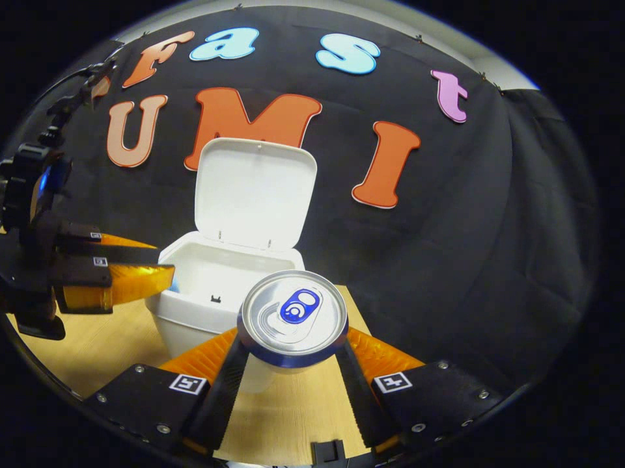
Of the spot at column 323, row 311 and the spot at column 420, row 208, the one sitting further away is the spot at column 420, row 208.
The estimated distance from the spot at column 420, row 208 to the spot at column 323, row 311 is 64.5 cm.
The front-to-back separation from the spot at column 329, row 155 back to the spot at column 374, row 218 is 10.8 cm.
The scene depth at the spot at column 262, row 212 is 34.5 cm.
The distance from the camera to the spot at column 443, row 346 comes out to 57.0 cm.
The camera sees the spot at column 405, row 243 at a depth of 70.1 cm.
